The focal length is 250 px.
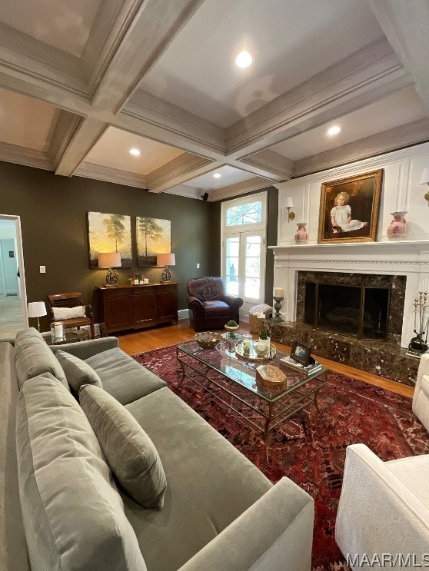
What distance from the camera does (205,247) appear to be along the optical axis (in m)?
5.97

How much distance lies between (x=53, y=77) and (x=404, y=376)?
4.28 meters

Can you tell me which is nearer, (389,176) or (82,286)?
(389,176)

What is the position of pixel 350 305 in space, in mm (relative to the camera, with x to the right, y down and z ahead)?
(1959, 282, 3576)

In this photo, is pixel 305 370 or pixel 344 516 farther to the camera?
pixel 305 370

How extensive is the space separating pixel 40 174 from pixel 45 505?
4.45 m

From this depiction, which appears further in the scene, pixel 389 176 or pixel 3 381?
pixel 389 176

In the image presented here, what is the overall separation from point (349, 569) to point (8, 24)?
3.63 metres

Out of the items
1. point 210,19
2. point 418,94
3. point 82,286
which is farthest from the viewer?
point 82,286

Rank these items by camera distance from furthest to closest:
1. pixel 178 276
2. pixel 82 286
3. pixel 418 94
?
pixel 178 276 → pixel 82 286 → pixel 418 94

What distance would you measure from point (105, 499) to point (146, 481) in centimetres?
31

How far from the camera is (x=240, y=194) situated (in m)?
5.20

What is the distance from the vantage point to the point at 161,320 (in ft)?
15.7

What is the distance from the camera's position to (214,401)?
2386 mm

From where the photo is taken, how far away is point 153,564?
31.6 inches

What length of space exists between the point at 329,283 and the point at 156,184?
3.41 metres

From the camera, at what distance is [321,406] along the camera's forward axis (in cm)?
231

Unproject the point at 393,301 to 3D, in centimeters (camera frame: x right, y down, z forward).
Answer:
(227, 20, 317)

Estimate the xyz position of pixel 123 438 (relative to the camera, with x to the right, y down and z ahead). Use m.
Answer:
(-0.34, 0.57, 0.94)

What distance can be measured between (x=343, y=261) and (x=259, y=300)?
6.27 ft

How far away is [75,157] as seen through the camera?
3.14m

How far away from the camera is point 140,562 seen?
1.99 ft

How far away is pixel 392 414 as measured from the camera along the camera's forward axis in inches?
86.9
